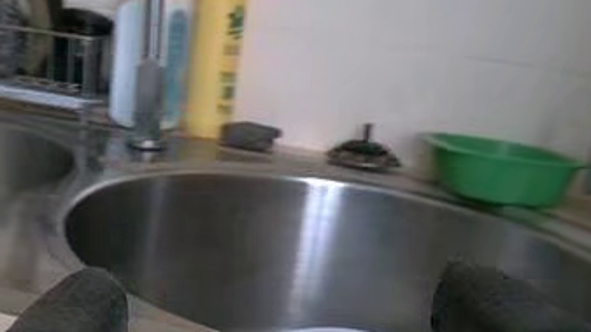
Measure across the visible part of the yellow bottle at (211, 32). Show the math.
Physical size ≈ 4.9 cm
Endpoints: (193, 29), (241, 39)
Size in pixels = √((241 − 193)² + (39 − 29)²) = 49 px
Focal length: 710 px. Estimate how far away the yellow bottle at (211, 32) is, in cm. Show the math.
Distance = focal length × physical size ÷ size in pixels = 710 × 4.9 ÷ 49 = 71.0 cm
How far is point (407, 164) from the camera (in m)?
0.723
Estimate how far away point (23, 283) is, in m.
0.328
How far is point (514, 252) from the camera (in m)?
0.563
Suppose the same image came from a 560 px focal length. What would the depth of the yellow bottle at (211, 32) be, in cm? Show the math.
Distance = focal length × physical size ÷ size in pixels = 560 × 4.9 ÷ 49 = 56.0 cm
